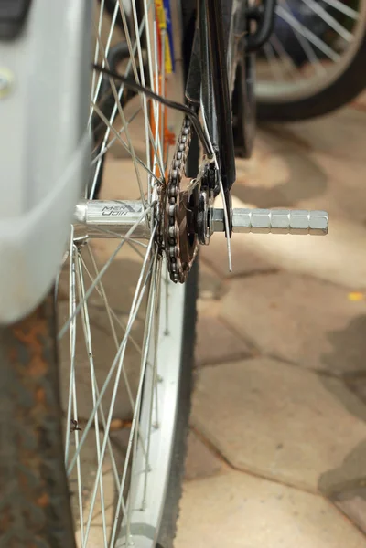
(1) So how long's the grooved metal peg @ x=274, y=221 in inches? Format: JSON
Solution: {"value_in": 3.7}
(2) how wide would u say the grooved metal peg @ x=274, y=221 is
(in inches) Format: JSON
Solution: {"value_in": 0.8}
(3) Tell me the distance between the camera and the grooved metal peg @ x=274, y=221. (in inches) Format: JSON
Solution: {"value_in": 38.5}
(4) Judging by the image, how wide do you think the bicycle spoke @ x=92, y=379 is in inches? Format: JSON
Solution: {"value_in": 0.1}
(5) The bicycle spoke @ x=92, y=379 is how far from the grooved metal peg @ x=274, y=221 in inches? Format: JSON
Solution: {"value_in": 7.6}
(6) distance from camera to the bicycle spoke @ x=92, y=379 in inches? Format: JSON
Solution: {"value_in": 38.1}
